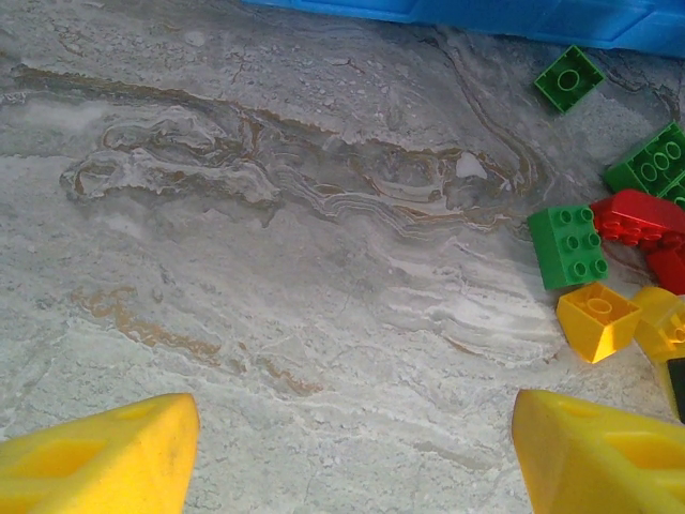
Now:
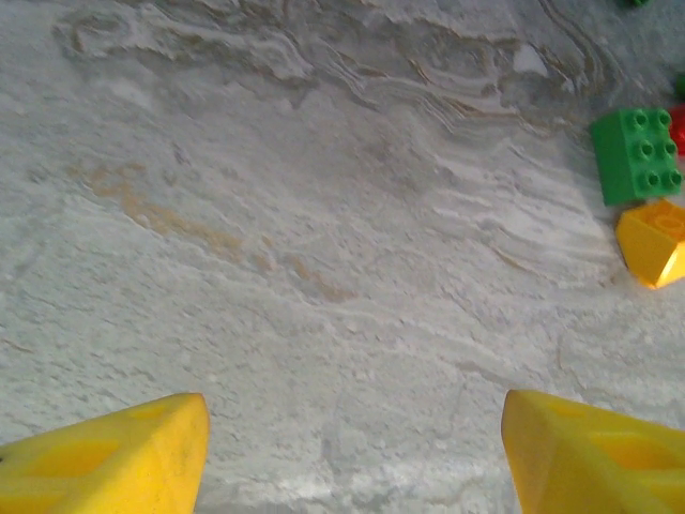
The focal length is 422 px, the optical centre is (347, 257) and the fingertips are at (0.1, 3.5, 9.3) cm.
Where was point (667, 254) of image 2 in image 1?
[599, 334]
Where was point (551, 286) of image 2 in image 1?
[499, 367]
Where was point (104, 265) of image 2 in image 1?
[100, 377]
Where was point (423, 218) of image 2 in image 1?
[380, 315]
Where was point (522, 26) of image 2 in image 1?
[463, 137]
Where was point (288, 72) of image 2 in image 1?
[258, 196]
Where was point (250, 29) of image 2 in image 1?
[225, 162]
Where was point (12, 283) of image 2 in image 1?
[21, 399]
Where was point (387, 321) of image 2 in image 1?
[351, 410]
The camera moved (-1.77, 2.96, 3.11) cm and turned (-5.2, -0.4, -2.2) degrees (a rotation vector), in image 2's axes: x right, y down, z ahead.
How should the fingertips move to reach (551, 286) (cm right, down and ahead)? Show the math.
Match in image 1: (499, 367)
Lens distortion: small
Without the rotation = (499, 367) rotated by (5.2, 0.4, 2.2) degrees = (496, 333)
Shift in x = 496 - 551 = -55 px
Pixels from centre = 496 - 347 = 149 px
Depth = (focal length * move right - pixels from centre * move ahead) / shift = (422 * (-1.77) - 149 * 3.11) / (-55) = (-746.94 - 463.39) / (-55) = -1210.33 / (-55) = 22.0 cm
Right of the camera = (x - centre x) * depth / focal length = (551 - 347) * 22.0 / 422 = 10.6 cm
Down from the camera = (y - centre y) * depth / focal length = (286 - 257) * 22.0 / 422 = 1.5 cm
From the fingertips = (right, down, depth) - fingertips = (10.6, 1.5, 22.0) - (0.1, 3.5, 9.3) = (10.5, -2.0, 12.7) cm
Would the fingertips close on that exact spot? no
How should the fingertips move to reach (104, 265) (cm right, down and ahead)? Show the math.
Match in image 1: (100, 377)
Lens distortion: small
Without the rotation = (100, 377) rotated by (5.2, 0.4, 2.2) degrees = (105, 327)
Shift in y = 327 - 265 = 62 px
Pixels from centre = 327 - 257 = 70 px
Depth = (focal length * move down - pixels from centre * move ahead) / shift = (422 * 2.96 - 70 * 3.11) / 62 = (1249.12 - 217.7) / 62 = 1031.42 / 62 = 16.6 cm
Right of the camera = (x - centre x) * depth / focal length = (104 - 347) * 16.6 / 422 = -9.6 cm
Down from the camera = (y - centre y) * depth / focal length = (265 - 257) * 16.6 / 422 = 0.3 cm
From the fingertips = (right, down, depth) - fingertips = (-9.6, 0.3, 16.6) - (0.1, 3.5, 9.3) = (-9.7, -3.2, 7.3) cm
Would the fingertips close on that exact spot? no
